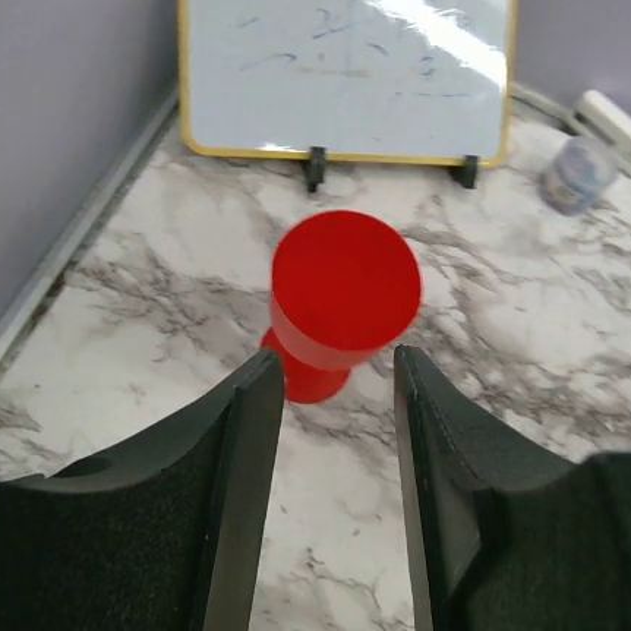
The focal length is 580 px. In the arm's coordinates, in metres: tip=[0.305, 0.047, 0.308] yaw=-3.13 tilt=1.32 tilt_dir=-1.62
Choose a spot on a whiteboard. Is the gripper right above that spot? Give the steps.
Whiteboard: at (357, 44)
Where the gripper would land: (256, 484)
Error right in the image ≈ 0.054 m
Error up in the image ≈ 0.356 m
Image right, in the arm's axes = (cos(yaw), sin(yaw)) = (cos(-3.13), sin(-3.13)) = (-1.000, -0.012)
Image up, in the arm's axes = (-sin(yaw), cos(yaw)) = (0.012, -1.000)
Move = error right × image right + error up × image up = 0.054 × (-1.000, -0.012) + 0.356 × (0.012, -1.000) = (-0.050, -0.357) m
New position = tip + move = (0.305, 0.047) + (-0.050, -0.357) = (0.255, -0.310) m
Length of the move = √((-0.050)² + (-0.357)²) = 0.360 m
Lined up (within 0.02 m)? 0.360 ≥ 0.02, so no
